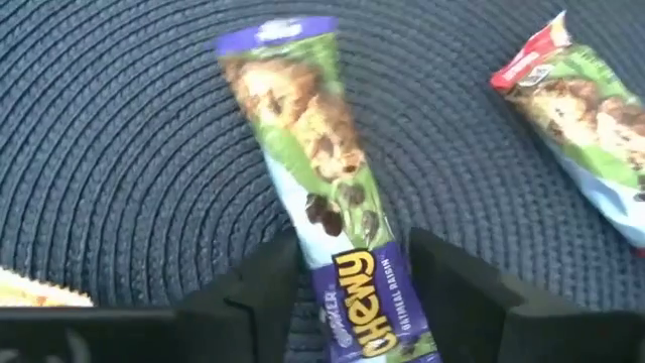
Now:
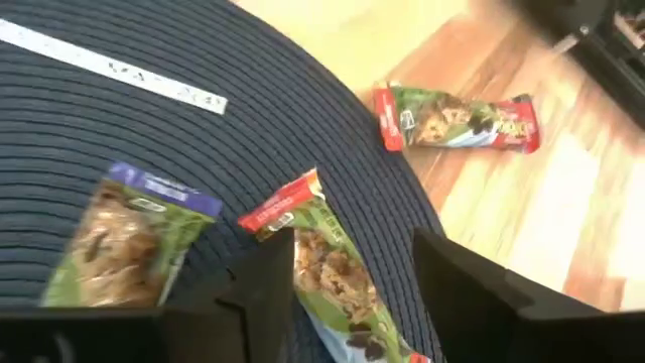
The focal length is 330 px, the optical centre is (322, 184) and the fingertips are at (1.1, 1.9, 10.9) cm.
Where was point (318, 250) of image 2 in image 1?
[591, 99]
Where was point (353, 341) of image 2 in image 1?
[643, 194]
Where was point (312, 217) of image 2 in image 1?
[576, 64]
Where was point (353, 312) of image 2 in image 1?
[643, 163]
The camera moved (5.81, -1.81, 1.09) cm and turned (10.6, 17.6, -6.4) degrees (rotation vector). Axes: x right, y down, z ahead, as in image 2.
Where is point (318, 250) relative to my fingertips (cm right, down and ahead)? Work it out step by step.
Same point in image 1: (591, 99)
Lens distortion: small
Without the rotation = (591, 99) rotated by (-10.6, -17.6, 6.4) degrees = (452, 190)
Disparity in x = 452 - 318 = 134 px
Pixels from centre = 452 - 322 = 130 px
Depth = (focal length * move right - pixels from centre * move ahead) / disparity = (330 * 5.81 - 130 * 1.09) / 134 = (1917.3 - 141.7) / 134 = 1775.6 / 134 = 13.3 cm
Right of the camera = (x - centre x) * depth / focal length = (318 - 322) * 13.3 / 330 = -0.2 cm
Down from the camera = (y - centre y) * depth / focal length = (250 - 184) * 13.3 / 330 = 2.7 cm
From the fingertips = (right, down, depth) - fingertips = (-0.2, 2.7, 13.3) - (1.1, 1.9, 10.9) = (-1.3, 0.8, 2.4) cm
Would closing now pinch that exact spot? no
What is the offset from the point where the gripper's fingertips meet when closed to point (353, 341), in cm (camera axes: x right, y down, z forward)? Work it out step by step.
Same point in image 1: (643, 194)
Lens distortion: small
Without the rotation = (643, 194) rotated by (-10.6, -17.6, 6.4) degrees = (488, 273)
Disparity in x = 488 - 353 = 135 px
Pixels from centre = 488 - 322 = 166 px
Depth = (focal length * move right - pixels from centre * move ahead) / disparity = (330 * 5.81 - 166 * 1.09) / 135 = (1917.3 - 180.94) / 135 = 1736.36 / 135 = 12.9 cm
Right of the camera = (x - centre x) * depth / focal length = (353 - 322) * 12.9 / 330 = 1.2 cm
Down from the camera = (y - centre y) * depth / focal length = (341 - 184) * 12.9 / 330 = 6.1 cm
From the fingertips = (right, down, depth) - fingertips = (1.2, 6.1, 12.9) - (1.1, 1.9, 10.9) = (0.1, 4.2, 2.0) cm
Would closing now pinch that exact spot? no
